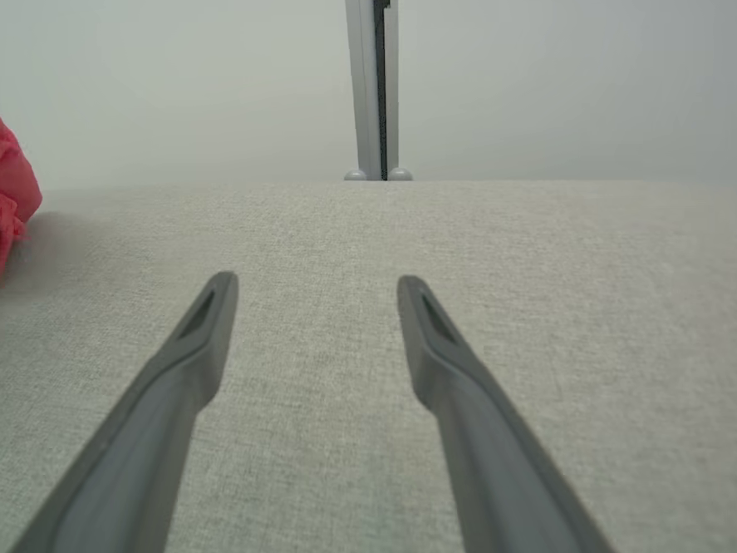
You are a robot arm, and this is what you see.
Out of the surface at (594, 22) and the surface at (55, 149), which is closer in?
the surface at (594, 22)
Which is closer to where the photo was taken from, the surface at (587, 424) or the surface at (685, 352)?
the surface at (587, 424)
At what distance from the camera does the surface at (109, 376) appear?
18.9 cm
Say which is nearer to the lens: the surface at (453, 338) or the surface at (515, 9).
the surface at (453, 338)
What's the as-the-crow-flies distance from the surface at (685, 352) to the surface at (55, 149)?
92.5 cm
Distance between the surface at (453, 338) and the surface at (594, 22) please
57.8 cm
